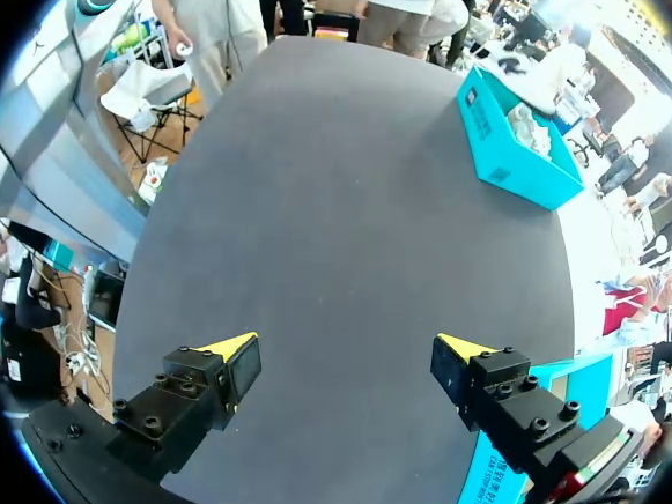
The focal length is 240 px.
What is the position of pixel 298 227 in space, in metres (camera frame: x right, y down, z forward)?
(-0.058, -0.039, 0.377)

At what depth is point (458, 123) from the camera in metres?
0.535

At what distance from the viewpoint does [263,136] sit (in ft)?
1.430

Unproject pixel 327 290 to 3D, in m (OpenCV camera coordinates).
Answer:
(-0.012, 0.056, 0.348)

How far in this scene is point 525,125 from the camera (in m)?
0.459

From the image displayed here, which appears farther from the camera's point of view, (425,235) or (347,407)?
(425,235)

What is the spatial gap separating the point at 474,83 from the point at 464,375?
28.44 inches

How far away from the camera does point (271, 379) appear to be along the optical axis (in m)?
0.295

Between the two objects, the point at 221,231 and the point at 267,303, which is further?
the point at 221,231

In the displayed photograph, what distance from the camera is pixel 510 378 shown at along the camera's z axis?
58 millimetres

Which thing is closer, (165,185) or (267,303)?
(267,303)

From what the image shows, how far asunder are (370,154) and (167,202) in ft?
1.318

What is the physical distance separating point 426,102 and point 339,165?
373 millimetres

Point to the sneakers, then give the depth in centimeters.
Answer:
(530, 128), 44.7 centimeters

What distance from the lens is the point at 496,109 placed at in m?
0.383

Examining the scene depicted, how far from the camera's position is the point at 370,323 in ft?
1.109

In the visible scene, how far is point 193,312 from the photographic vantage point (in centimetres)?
31.1

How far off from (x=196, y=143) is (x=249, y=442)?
552 mm
